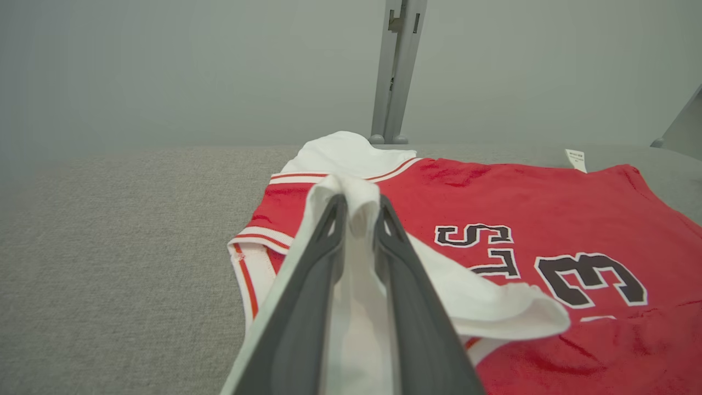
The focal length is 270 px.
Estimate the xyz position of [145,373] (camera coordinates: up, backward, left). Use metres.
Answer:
(-0.094, -0.128, 0.106)

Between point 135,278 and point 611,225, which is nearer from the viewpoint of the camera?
point 135,278

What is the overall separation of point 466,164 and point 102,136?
2.273 ft

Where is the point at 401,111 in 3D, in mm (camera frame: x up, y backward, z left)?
(183, -632, -116)

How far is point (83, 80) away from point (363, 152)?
0.561 m

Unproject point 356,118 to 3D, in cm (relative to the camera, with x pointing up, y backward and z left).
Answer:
(16.1, -62.0, -0.9)

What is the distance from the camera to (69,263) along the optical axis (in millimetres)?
174

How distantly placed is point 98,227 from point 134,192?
46 millimetres

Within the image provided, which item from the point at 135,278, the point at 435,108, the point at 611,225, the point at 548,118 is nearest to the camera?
the point at 135,278

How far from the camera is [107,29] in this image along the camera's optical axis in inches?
17.00

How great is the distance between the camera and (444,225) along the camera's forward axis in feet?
0.726

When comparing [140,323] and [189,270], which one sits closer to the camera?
[140,323]

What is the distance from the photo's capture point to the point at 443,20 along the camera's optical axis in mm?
530

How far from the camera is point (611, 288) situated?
181 millimetres

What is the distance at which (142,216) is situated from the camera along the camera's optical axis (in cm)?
21.3

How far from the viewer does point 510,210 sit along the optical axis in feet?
0.799

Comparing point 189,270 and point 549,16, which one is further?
point 549,16

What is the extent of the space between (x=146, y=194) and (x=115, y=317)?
12.2 centimetres

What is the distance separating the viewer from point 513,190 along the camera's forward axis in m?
0.267

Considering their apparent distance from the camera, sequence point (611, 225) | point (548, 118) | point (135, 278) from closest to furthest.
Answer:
point (135, 278) < point (611, 225) < point (548, 118)

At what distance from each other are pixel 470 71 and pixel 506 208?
0.474 m

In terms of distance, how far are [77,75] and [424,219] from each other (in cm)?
65.7

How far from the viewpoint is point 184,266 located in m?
0.178
